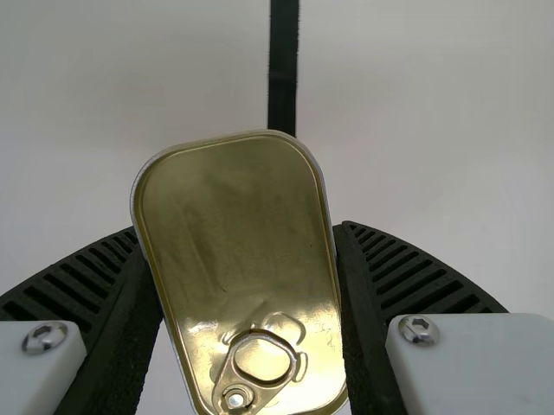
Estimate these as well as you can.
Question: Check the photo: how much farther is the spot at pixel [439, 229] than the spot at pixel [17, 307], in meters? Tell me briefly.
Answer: Around 0.161 meters, I think.

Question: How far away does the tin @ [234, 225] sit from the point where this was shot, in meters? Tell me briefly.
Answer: Somewhere near 0.096 meters.

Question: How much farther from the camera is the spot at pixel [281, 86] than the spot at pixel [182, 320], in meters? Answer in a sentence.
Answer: The gap is 0.122 meters.

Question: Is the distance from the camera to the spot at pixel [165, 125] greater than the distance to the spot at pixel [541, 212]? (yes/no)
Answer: No

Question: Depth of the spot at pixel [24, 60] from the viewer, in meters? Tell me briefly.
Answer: 0.201 meters or so.

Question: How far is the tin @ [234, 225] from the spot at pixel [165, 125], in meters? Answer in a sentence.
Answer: I get 0.140 meters.

